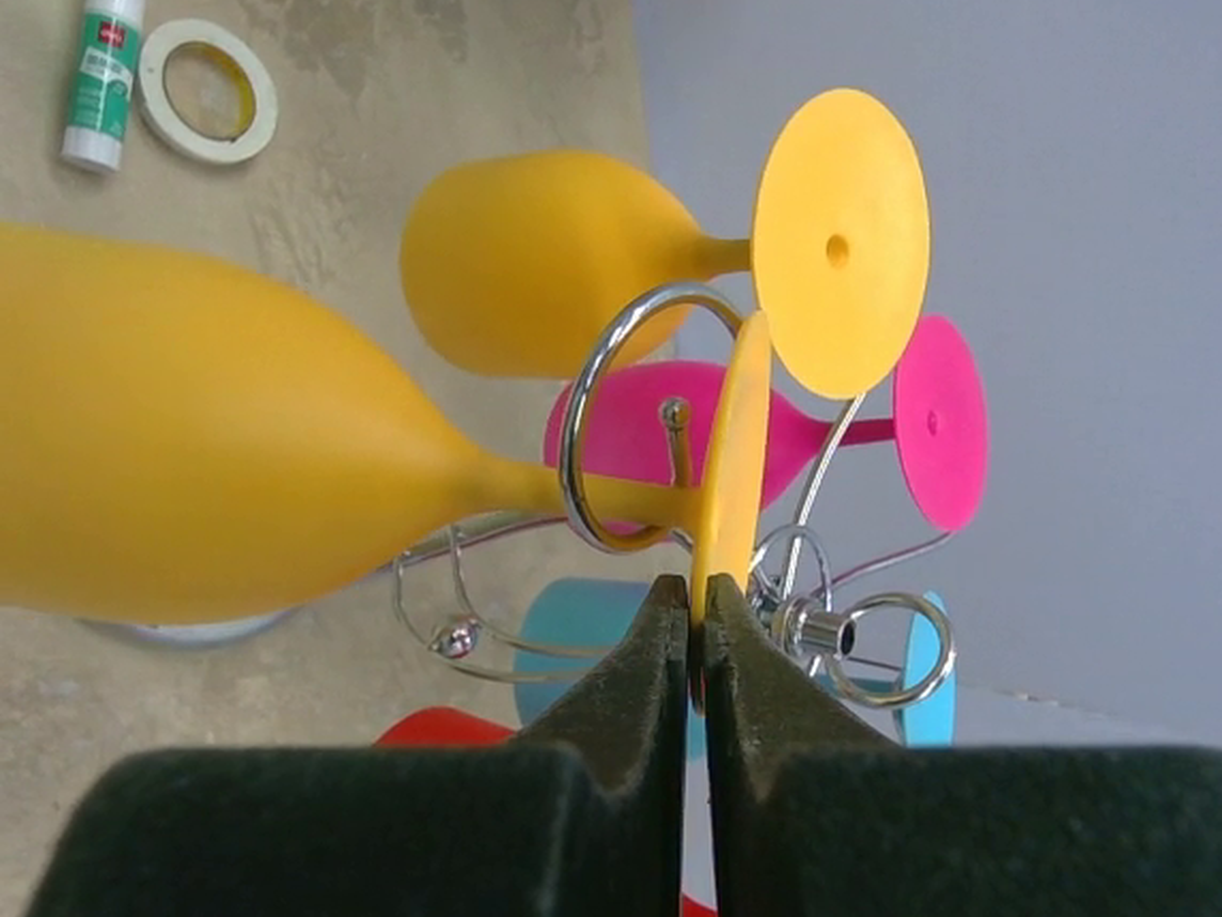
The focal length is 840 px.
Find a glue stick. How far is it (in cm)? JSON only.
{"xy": [116, 67], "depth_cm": 34.3}
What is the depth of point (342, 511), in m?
0.16
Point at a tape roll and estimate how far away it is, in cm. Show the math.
Position in the image: (186, 35)
Opposite edges: (207, 22), (207, 161)
Size in pixels = 161 - 22 = 139 px
Actual size: about 6.2 cm
Distance from the camera = focal length * actual size / size in pixels = 840 * 6.2 / 139 = 37.5 cm
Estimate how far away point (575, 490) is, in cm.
14.5
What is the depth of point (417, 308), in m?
0.29
